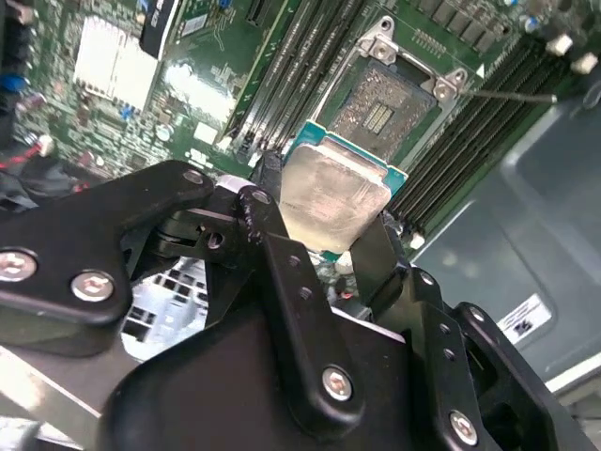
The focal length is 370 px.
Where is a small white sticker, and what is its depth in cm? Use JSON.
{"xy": [531, 314], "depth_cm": 18.8}
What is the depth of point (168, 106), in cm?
24.7
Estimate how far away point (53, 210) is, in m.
0.07
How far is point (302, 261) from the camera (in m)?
0.09
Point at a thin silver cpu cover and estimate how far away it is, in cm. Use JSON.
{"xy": [334, 192], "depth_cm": 14.2}
